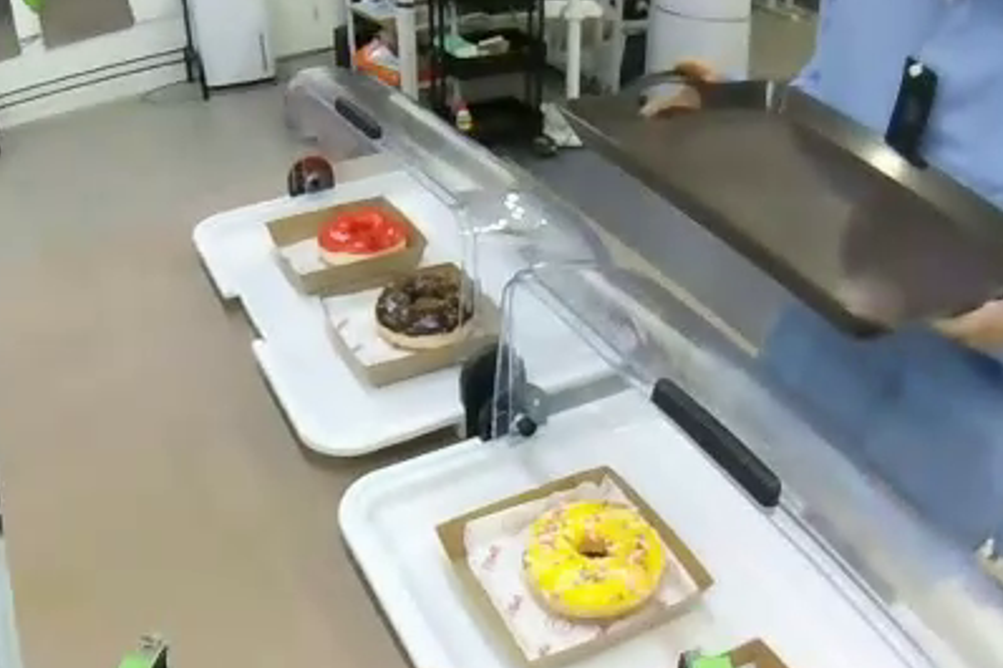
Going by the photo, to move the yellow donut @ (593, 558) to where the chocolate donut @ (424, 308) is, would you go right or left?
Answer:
Left
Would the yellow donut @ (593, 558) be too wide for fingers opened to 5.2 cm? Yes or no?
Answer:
Yes
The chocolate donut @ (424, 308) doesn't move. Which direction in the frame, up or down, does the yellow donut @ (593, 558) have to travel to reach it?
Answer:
Up
